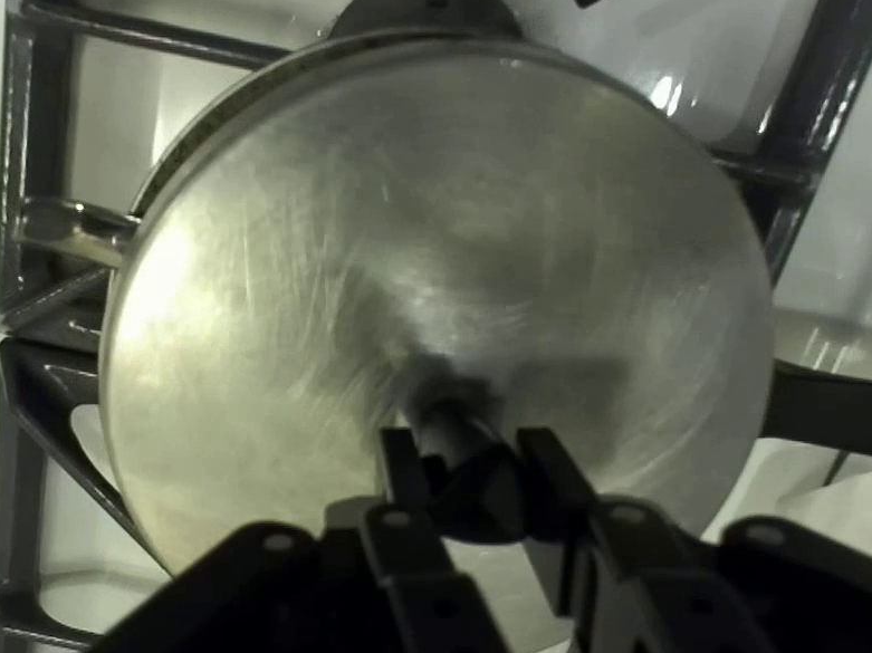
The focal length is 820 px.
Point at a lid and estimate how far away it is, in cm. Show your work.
Position in the image: (436, 277)
Edges: (104, 316), (764, 264)
Size in pixels = sqrt((764 - 104)**2 + (316 - 264)**2) = 662 px
True size ~ 14.3 cm
Depth = focal length * true size / size in pixels = 820 * 14.3 / 662 = 17.7 cm
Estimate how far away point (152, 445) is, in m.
0.182
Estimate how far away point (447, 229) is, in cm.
16.8
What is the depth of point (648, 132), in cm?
16.5
